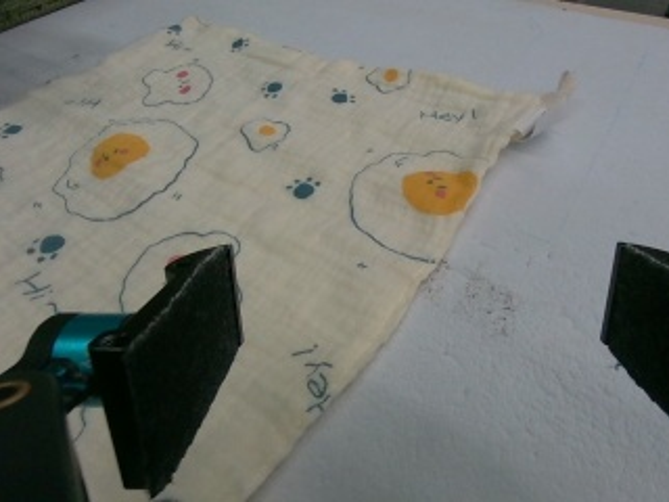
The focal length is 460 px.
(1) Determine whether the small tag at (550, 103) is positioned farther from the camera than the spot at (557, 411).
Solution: yes
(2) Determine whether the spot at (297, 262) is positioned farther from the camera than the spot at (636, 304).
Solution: yes
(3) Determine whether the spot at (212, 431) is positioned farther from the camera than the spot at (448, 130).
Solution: no
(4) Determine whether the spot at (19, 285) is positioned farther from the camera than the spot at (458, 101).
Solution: no
